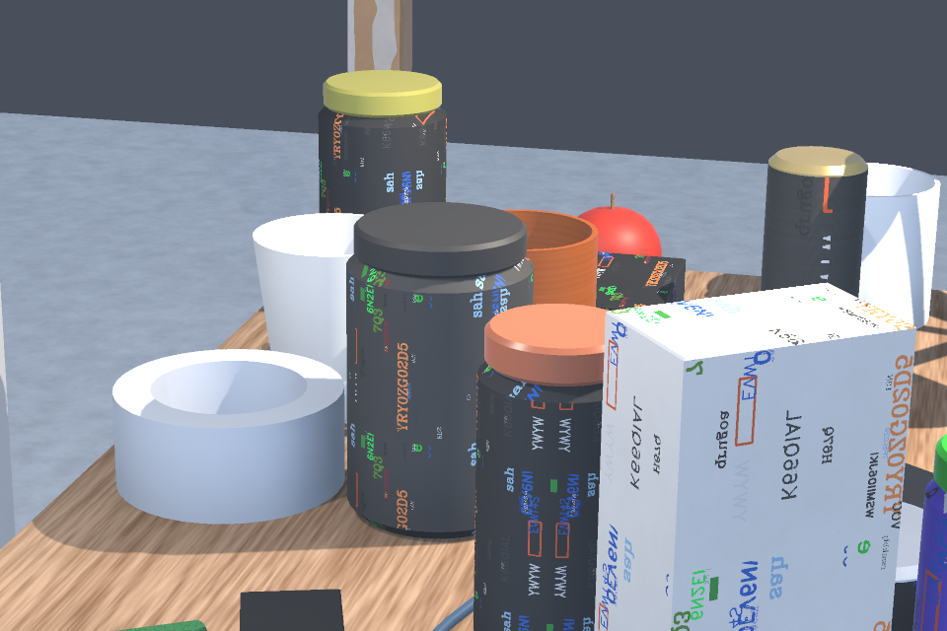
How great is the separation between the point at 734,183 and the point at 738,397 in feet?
15.45

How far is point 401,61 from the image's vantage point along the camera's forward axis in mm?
3641

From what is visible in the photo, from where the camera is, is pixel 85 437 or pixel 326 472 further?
pixel 85 437

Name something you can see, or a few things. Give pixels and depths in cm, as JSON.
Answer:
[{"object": "jar", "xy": [423, 357], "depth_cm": 92.1}]

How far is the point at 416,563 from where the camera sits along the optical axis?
0.93 m

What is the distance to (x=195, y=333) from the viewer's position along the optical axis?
163.10 inches

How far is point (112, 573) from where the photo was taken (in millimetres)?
914

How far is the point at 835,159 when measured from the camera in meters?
1.10

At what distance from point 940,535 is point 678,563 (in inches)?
4.56

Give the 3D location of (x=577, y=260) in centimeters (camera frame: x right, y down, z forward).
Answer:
(5.3, -2.8, 105.6)

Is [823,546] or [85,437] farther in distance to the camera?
[85,437]

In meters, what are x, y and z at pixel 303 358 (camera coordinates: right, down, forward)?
(-0.086, 0.022, 1.045)

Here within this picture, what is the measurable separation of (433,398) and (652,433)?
0.774ft

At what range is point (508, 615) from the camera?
80.1 cm

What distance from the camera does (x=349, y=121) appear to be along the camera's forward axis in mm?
1211

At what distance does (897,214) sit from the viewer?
4.010 feet

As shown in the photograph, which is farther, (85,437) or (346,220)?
(85,437)

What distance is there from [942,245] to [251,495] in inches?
159.66
